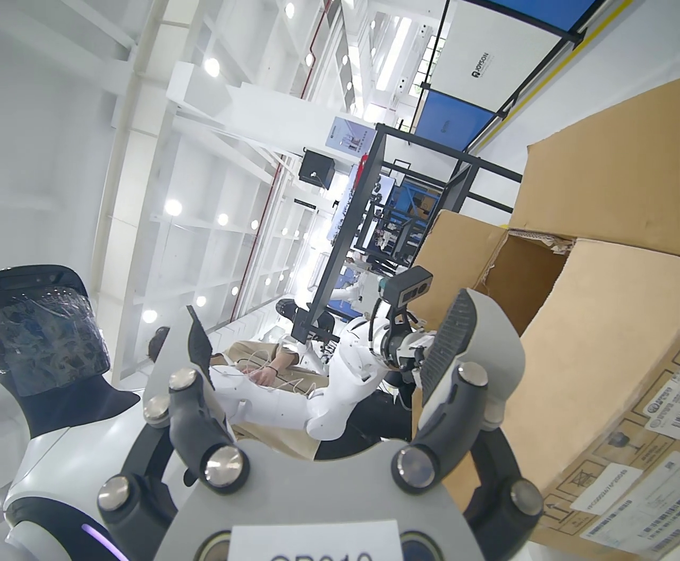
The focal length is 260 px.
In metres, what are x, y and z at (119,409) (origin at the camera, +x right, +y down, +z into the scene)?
(-0.322, 0.196, 0.372)

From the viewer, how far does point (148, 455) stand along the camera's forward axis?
0.07 meters

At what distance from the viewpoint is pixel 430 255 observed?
47.0 cm

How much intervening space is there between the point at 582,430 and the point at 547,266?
30.3 cm

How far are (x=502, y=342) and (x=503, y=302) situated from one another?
412mm

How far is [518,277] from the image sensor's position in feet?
1.32

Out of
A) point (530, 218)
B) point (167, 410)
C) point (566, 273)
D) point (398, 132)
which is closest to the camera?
point (167, 410)

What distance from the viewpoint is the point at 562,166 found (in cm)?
27.1

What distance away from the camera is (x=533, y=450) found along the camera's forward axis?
0.20 meters

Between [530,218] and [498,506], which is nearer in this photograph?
[498,506]

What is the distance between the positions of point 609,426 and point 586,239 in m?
0.16

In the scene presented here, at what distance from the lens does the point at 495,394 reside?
2.91 inches

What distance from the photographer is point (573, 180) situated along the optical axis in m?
0.25

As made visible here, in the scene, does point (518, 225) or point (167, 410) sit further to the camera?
point (518, 225)

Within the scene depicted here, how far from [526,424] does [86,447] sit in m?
0.49

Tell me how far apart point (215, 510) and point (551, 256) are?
498mm

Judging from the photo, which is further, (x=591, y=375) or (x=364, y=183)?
(x=364, y=183)

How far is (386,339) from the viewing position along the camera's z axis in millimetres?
387

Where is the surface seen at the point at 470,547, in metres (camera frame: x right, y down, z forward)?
(0.028, 0.054, 0.048)

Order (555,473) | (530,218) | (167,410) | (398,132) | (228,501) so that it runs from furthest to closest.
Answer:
(398,132)
(530,218)
(555,473)
(167,410)
(228,501)

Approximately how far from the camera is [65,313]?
1.277ft

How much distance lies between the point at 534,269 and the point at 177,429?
1.599 feet

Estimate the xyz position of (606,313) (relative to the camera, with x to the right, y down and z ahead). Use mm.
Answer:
(199, 25, 174)
